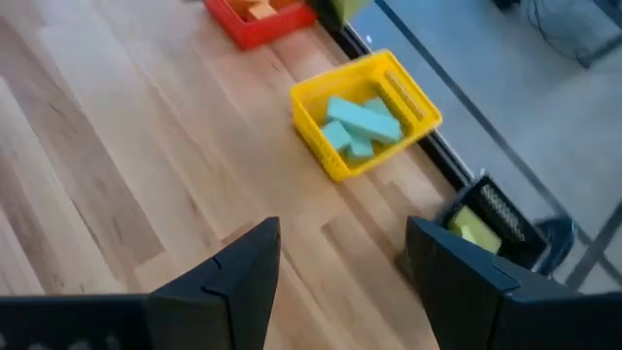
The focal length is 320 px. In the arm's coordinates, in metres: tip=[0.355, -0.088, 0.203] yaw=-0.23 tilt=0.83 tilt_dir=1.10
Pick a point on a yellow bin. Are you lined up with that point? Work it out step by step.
Yellow bin: at (372, 77)
Spot straight below the gripper: (272, 290)
Error right in the picture ≈ 0.112 m
Error up in the picture ≈ 0.262 m
Picture right, in the arm's axes = (cos(yaw), sin(yaw)) = (cos(-0.23), sin(-0.23)) = (0.974, -0.228)
Picture up, in the arm's axes = (-sin(yaw), cos(yaw)) = (0.228, 0.974)
Move = error right × picture right + error up × picture up = 0.112 × (0.974, -0.228) + 0.262 × (0.228, 0.974) = (0.169, 0.230) m
Goal = tip + move = (0.355, -0.088) + (0.169, 0.230) = (0.524, 0.142) m
Distance to move = √(0.169² + 0.230²) = 0.285 m
Lined up (within 0.02 m)? 0.285 ≥ 0.02, so no
